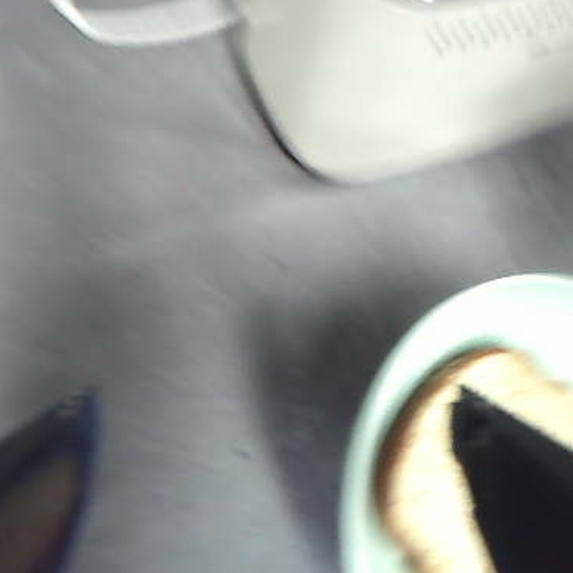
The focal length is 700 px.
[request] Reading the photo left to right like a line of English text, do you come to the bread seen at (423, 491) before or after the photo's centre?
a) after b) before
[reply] a)
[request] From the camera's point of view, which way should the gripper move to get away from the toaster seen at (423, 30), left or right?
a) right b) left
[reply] b)
